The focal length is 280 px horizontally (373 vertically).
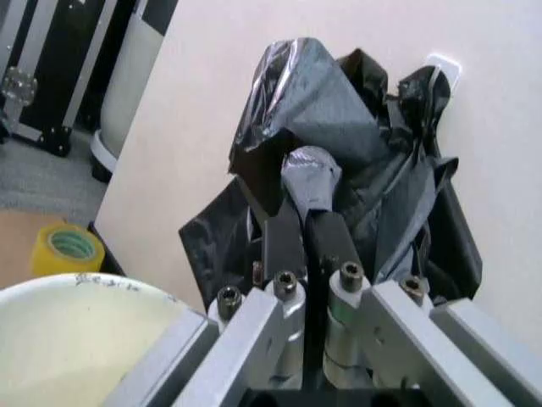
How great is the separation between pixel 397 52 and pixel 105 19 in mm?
1008

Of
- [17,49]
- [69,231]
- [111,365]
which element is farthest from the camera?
[17,49]

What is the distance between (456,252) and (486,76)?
0.19m

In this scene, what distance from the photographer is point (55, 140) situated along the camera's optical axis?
104.0 cm

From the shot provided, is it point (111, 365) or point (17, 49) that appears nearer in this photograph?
point (111, 365)

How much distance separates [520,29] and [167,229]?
0.66 meters

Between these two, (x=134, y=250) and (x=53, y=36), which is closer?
(x=134, y=250)

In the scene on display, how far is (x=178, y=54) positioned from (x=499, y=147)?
65.2cm

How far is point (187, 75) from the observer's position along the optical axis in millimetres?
651

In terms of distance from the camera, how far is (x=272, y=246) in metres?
0.11

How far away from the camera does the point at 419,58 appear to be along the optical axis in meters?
0.42

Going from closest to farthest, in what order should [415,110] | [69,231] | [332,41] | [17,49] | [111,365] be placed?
1. [111,365]
2. [415,110]
3. [332,41]
4. [69,231]
5. [17,49]

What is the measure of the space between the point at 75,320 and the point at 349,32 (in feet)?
1.65

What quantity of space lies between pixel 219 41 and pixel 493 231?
56.7 cm

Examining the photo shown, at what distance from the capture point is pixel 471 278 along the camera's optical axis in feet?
1.08

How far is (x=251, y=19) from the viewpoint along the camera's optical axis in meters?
0.58

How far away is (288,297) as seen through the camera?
0.293 feet

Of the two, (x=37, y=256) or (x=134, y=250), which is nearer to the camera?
(x=37, y=256)

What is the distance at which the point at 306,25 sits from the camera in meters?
0.52

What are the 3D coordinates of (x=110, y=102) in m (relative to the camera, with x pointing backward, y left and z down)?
(-1.055, 0.610, -0.299)

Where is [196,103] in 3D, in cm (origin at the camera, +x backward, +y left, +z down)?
(-62.6, 16.5, -17.5)

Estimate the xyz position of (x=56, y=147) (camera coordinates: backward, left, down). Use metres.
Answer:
(-1.053, 0.820, -0.167)

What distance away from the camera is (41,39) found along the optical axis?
2.943ft
